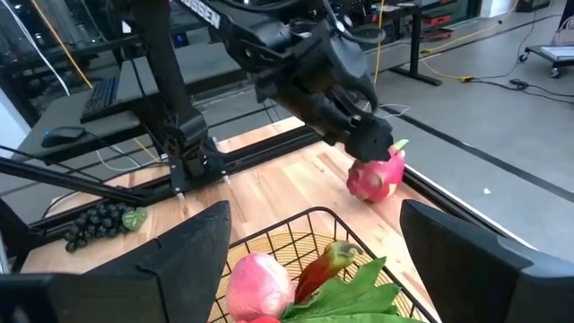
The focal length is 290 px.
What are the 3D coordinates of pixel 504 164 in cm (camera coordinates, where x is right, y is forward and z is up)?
(134.3, 182.7, -2.1)

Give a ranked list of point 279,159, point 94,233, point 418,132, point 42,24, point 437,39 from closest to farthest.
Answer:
point 94,233 → point 279,159 → point 418,132 → point 42,24 → point 437,39

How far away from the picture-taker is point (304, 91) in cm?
37.9

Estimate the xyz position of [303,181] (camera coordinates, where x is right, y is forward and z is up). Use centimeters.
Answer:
(2.2, 62.9, -4.4)

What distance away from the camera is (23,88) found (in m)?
2.916

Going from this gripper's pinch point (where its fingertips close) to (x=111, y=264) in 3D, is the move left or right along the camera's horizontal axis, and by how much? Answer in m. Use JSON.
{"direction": "left", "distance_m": 0.049}

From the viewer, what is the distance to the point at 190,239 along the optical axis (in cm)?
7.2

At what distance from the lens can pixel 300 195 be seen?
0.594m

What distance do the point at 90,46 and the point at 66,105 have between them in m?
2.408

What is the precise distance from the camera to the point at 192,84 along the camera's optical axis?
0.945 metres

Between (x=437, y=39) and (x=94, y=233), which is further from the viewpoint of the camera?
(x=437, y=39)

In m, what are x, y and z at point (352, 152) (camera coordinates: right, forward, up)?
(0.085, 0.419, 0.012)

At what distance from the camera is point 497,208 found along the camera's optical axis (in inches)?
61.15

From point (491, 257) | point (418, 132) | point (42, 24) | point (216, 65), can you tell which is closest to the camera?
point (491, 257)

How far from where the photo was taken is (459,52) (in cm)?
360.4

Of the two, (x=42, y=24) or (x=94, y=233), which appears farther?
(x=42, y=24)

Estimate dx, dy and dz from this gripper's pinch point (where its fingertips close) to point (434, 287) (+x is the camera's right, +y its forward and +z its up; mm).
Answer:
(31, -24, -19)

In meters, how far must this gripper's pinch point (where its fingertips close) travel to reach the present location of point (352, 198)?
0.465

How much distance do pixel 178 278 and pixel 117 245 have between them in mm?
594

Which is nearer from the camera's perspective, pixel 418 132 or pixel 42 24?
pixel 418 132

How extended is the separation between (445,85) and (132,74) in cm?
284.9

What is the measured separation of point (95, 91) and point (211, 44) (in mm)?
526

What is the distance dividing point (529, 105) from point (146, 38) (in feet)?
9.499

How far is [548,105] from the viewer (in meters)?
2.319

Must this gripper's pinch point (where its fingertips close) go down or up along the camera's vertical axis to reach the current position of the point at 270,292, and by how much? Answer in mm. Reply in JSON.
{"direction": "down", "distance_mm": 116}

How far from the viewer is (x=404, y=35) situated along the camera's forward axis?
4.049 meters

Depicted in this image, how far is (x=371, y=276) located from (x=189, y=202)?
0.453 m
